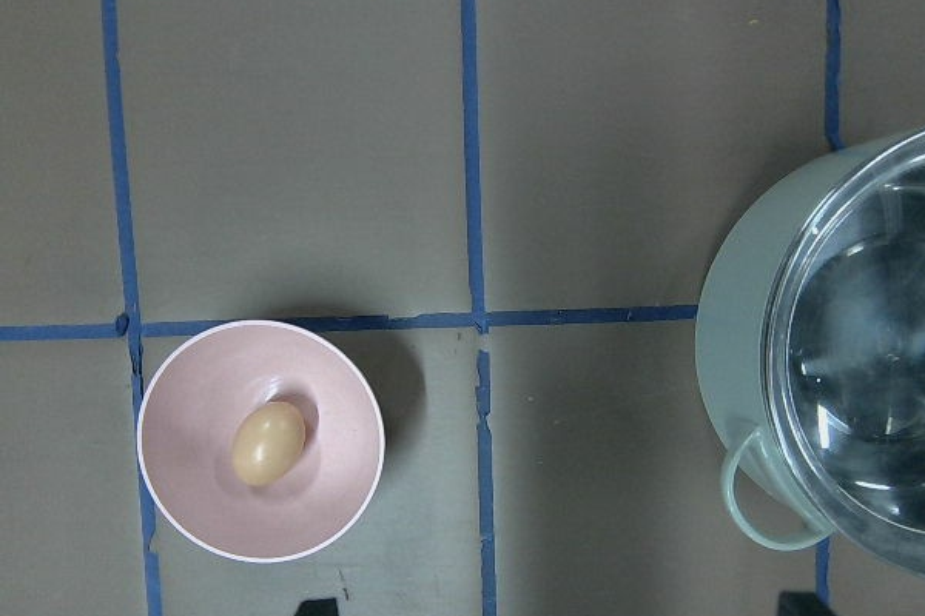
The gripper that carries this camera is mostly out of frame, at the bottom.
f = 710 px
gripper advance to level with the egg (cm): 30
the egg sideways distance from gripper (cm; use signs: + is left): +16
